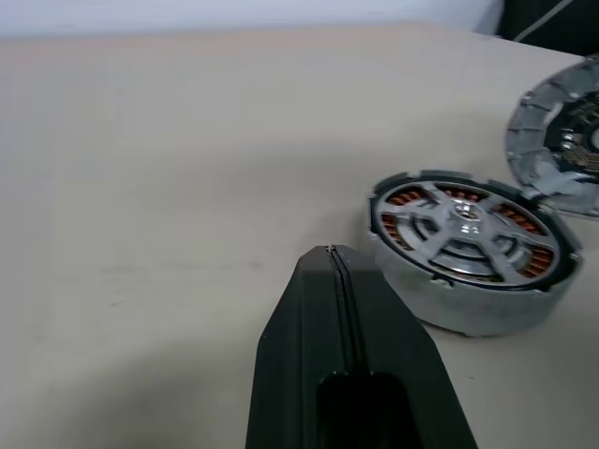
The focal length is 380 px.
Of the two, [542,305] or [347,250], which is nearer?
[347,250]

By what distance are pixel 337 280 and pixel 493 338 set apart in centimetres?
12.1

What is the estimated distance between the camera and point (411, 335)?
0.213 ft

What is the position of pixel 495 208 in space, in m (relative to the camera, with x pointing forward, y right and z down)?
(0.190, 0.099, -0.008)

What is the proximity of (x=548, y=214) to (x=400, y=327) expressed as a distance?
0.519 feet

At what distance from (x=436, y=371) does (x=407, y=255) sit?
9.6cm

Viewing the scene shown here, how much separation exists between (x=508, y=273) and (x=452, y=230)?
0.03 meters

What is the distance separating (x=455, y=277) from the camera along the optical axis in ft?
0.49

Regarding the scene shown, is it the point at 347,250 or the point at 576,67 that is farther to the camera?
the point at 576,67

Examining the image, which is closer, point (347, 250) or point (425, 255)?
point (347, 250)

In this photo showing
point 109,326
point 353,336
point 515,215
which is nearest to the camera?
point 353,336

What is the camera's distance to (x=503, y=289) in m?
0.15

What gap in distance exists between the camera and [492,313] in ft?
0.49

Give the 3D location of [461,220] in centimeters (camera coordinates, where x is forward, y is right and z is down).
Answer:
(17.7, 7.6, -0.2)

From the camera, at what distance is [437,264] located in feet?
0.51

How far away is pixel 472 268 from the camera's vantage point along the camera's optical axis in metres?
0.16

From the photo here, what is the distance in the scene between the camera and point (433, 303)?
152mm

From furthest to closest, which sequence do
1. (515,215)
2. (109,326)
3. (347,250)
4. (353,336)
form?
(515,215) > (109,326) > (347,250) > (353,336)

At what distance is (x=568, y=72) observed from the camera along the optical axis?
0.17 m

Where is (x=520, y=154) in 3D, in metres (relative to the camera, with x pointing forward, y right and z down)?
(0.191, 0.112, -0.036)

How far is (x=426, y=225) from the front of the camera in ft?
0.58
